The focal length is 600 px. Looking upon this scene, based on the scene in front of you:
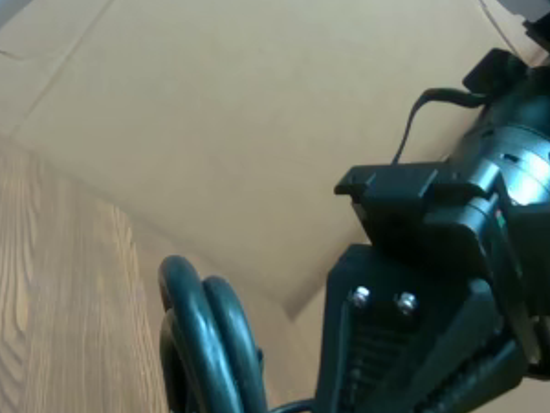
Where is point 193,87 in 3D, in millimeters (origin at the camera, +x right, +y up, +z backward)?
(-130, 188, -957)

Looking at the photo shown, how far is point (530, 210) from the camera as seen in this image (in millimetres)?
200

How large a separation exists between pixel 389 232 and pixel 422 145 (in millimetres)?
953

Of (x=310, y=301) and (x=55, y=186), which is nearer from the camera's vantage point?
(x=55, y=186)

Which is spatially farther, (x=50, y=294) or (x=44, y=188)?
(x=44, y=188)

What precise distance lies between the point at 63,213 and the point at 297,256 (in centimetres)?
49.2

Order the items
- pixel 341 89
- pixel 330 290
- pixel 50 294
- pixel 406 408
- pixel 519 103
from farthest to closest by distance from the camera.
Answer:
pixel 341 89 → pixel 50 294 → pixel 519 103 → pixel 330 290 → pixel 406 408

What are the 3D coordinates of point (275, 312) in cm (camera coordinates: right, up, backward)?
(0.1, -20.6, -113.8)

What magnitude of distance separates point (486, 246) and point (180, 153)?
84.3cm

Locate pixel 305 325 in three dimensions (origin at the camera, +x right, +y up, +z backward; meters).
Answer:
(0.057, -0.228, -1.128)

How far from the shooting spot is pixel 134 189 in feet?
3.287

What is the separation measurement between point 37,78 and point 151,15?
191 millimetres

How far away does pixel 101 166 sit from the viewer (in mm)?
966

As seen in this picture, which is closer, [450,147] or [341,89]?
[341,89]

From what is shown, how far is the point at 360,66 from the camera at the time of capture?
1029 millimetres

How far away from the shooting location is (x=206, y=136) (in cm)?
99.9

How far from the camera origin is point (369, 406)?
195 mm

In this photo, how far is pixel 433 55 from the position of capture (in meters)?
1.064

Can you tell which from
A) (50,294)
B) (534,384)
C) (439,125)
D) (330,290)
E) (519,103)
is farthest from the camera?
(439,125)

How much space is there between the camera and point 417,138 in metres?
1.131

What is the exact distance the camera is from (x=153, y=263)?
90.2 centimetres

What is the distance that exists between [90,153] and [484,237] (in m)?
0.847

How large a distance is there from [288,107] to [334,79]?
9.0 centimetres
